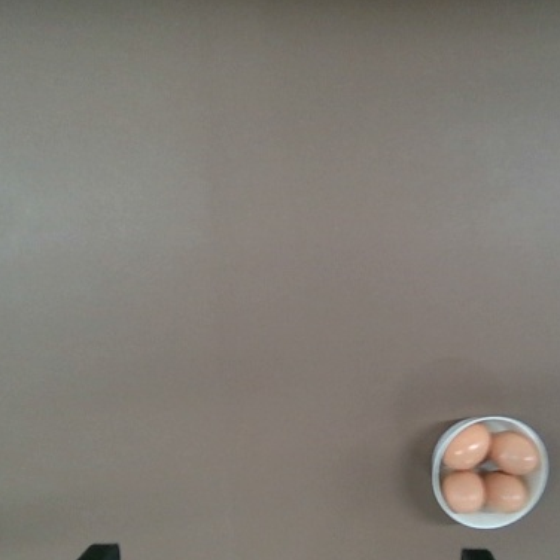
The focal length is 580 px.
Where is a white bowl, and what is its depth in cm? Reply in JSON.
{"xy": [484, 520], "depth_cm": 61.2}
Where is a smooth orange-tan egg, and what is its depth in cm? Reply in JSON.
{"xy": [468, 449], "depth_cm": 58.9}
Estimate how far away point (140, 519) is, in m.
0.60
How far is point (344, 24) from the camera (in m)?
0.56
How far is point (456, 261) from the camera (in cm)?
60.2
